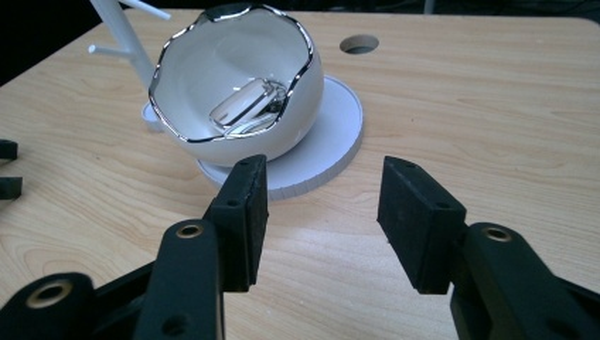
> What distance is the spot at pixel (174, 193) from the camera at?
around 0.283 metres
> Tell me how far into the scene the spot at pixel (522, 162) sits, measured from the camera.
around 0.239 metres
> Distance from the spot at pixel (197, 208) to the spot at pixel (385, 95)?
around 0.215 metres
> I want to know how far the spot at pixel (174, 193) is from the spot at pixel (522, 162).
around 0.295 metres
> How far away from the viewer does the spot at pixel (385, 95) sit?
around 0.318 metres
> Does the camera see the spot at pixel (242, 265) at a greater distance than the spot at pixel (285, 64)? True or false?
false
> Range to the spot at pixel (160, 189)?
around 0.290 metres
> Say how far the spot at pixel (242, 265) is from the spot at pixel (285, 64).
around 0.244 metres
